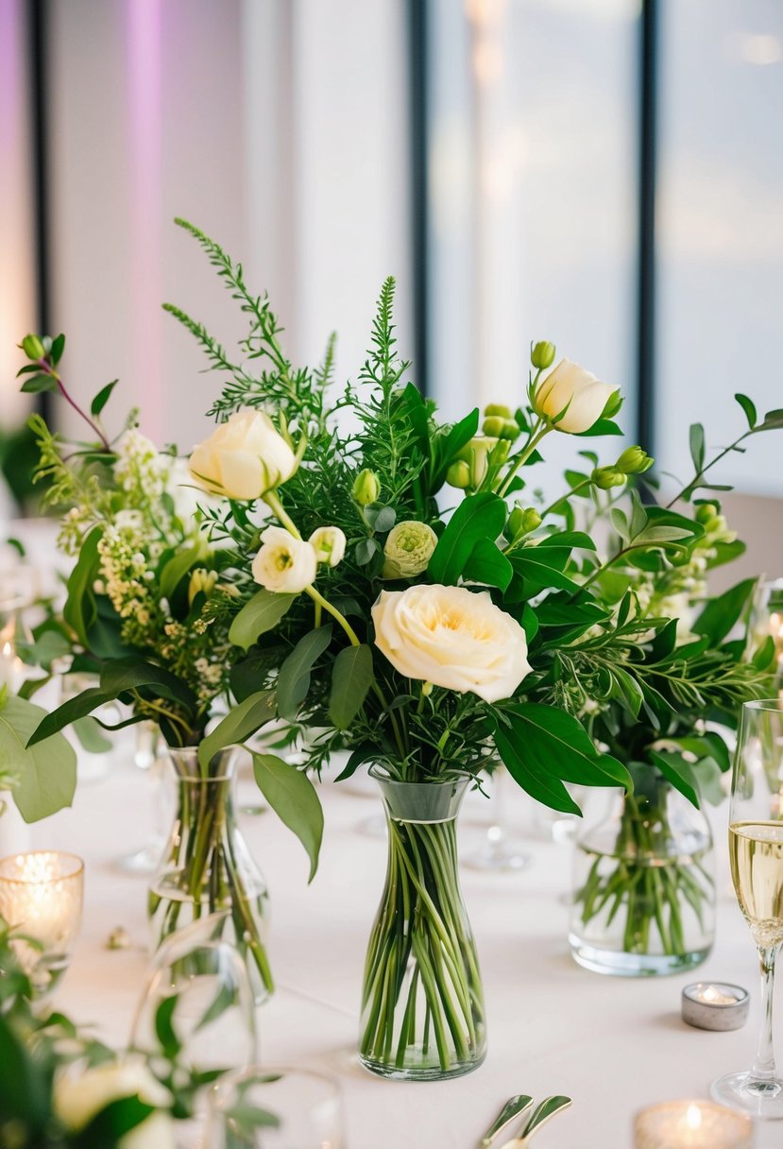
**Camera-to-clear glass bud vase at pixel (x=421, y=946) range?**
Depth: 39.4 inches.

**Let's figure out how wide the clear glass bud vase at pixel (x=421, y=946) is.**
About 2.2 inches across.

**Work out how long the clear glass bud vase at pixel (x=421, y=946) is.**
About 6.2 inches.

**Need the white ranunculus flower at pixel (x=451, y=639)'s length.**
It measures roughly 3.2 inches.

